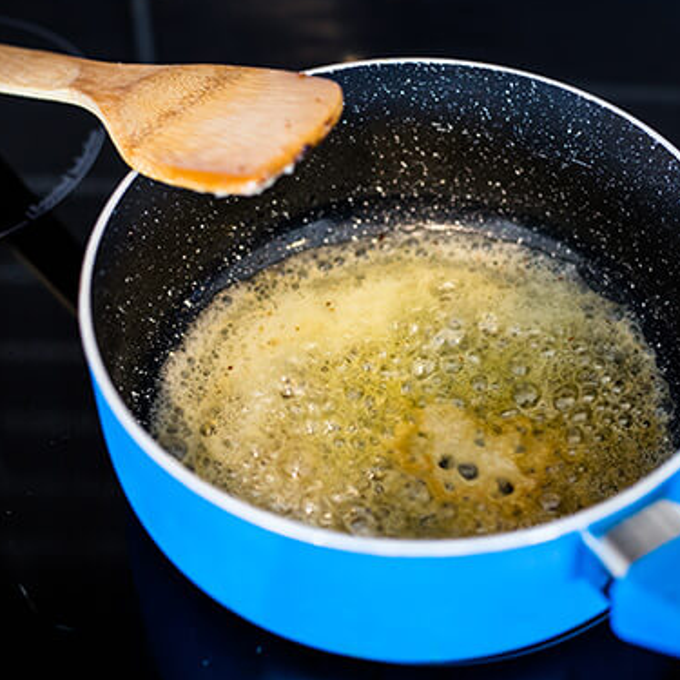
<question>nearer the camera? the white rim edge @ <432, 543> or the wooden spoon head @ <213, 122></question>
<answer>the white rim edge</answer>
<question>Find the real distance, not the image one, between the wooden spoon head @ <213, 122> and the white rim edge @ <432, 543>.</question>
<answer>16.4 cm</answer>
